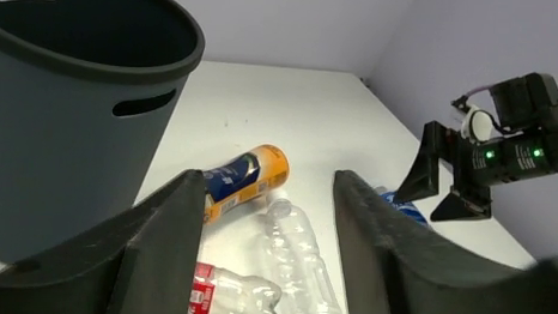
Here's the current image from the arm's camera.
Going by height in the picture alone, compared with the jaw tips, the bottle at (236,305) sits lower.
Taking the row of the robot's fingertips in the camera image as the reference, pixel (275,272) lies below it.
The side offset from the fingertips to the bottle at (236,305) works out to 41 mm left.
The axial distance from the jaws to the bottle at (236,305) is 67 mm.
